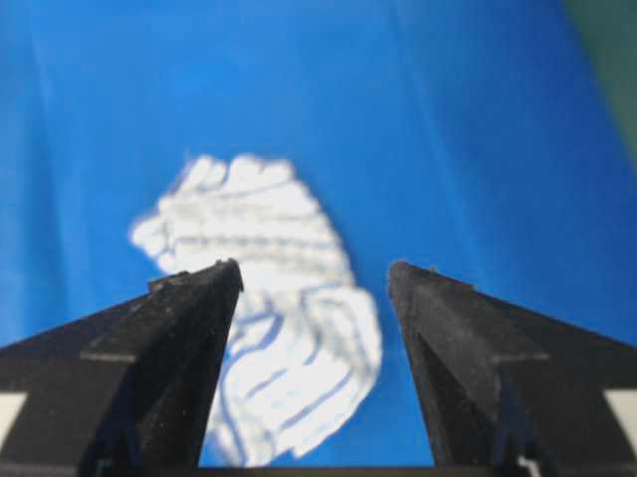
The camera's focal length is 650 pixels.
Along the camera's viewing axis, the towel at (x=270, y=224) is 44.1cm out.
In camera coordinates, pixel (x=108, y=191) has a depth of 44.5cm.
The camera's distance to pixel (x=593, y=210) comes out to 48.0cm.
